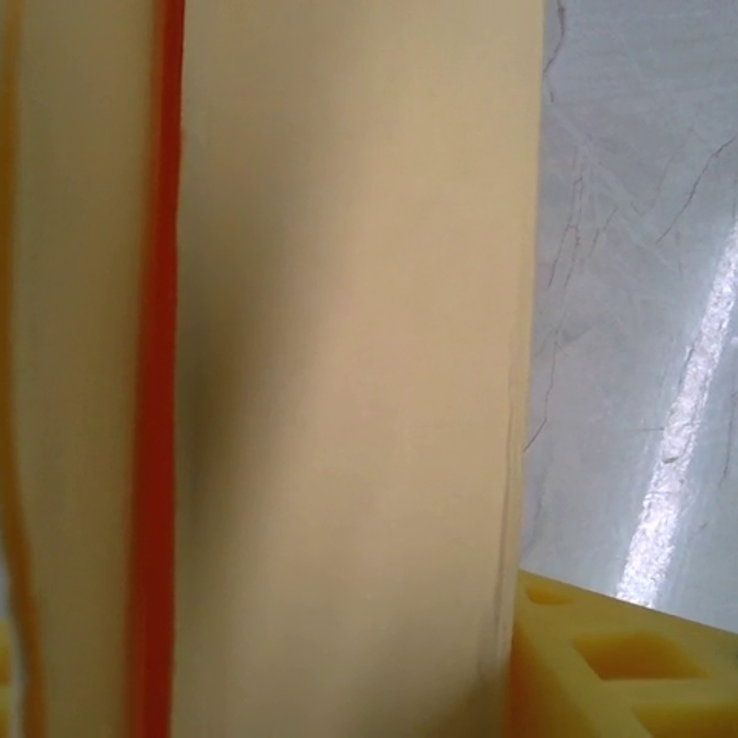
Query: How far are the pincers' tips from the box seen at <349, 308>?
Result: 5.0 cm from the fingertips.
